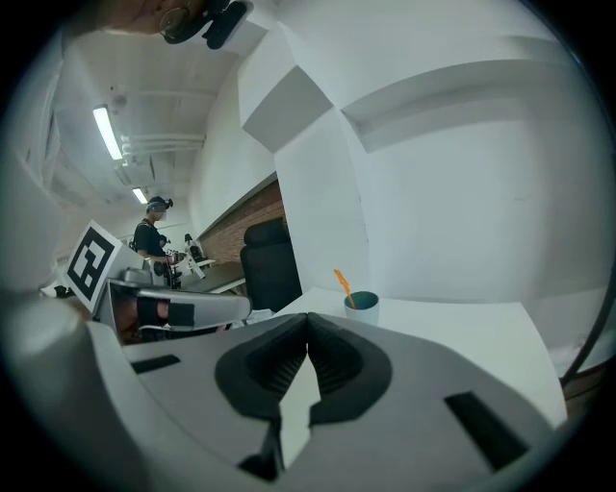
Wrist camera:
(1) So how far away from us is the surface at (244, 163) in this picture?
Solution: 1001 mm
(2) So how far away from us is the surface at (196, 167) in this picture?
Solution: 2365 mm
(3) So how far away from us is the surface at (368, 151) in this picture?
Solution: 522 mm
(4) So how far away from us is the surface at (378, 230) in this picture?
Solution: 534 mm
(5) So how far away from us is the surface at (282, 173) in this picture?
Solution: 660 mm
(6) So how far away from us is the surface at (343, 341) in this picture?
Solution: 64 mm
